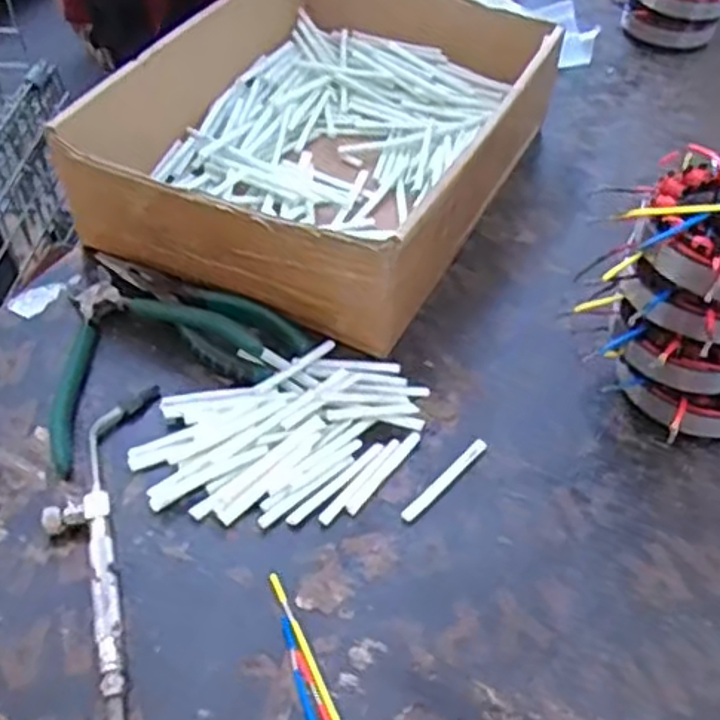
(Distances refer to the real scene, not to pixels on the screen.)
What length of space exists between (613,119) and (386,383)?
0.361 meters

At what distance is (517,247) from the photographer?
58.2 centimetres

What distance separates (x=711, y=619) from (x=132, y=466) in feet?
0.985

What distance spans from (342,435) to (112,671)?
0.535ft

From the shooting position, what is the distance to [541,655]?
0.388 m

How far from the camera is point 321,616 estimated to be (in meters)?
0.398

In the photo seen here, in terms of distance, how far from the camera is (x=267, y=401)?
0.463 meters

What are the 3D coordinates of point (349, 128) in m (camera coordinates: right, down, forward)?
(-0.008, -0.182, 0.655)

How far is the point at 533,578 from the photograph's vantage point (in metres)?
0.415

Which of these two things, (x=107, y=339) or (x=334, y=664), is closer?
(x=334, y=664)

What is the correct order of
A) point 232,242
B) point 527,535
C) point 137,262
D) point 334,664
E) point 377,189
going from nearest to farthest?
point 334,664
point 527,535
point 232,242
point 137,262
point 377,189

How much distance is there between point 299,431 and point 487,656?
150 mm

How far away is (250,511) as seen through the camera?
431 mm

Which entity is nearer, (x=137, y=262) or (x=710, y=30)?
(x=137, y=262)

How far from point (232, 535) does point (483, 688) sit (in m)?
0.142

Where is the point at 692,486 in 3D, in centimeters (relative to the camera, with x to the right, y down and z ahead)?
(18.0, 6.8, 45.0)

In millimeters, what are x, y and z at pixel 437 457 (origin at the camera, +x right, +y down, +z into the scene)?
(42, 53, 457)

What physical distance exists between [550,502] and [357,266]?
0.542ft

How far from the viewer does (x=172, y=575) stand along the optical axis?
16.22 inches

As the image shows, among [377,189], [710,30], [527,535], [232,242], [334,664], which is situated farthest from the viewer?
[710,30]

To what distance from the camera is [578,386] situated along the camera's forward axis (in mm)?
498

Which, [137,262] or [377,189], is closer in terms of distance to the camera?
[137,262]

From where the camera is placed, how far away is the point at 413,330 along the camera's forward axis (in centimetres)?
52.1
